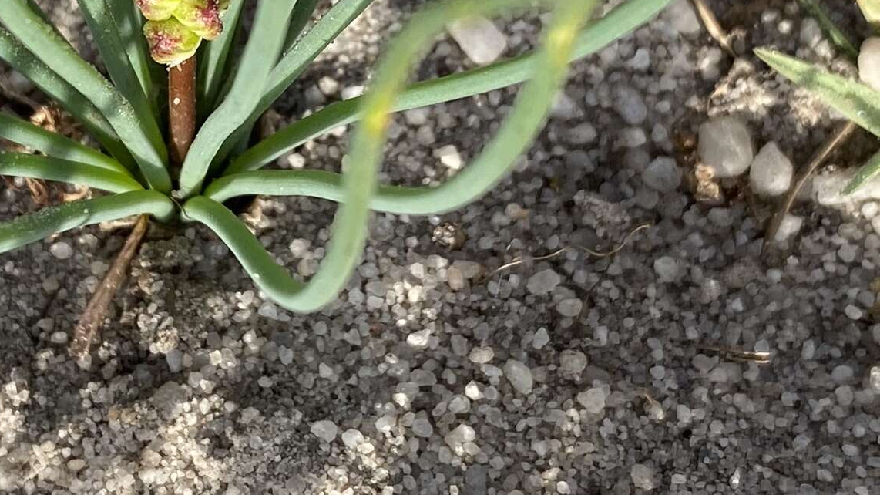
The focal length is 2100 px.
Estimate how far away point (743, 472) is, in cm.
19.3
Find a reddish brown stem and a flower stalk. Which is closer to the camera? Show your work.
Reddish brown stem: at (107, 293), depth ≈ 19.7 cm
Flower stalk: at (179, 7), depth ≈ 16.6 cm
Comparison: 16.6 < 19.7
Closer to the camera: flower stalk
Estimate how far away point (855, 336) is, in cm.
20.2
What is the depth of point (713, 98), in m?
0.213
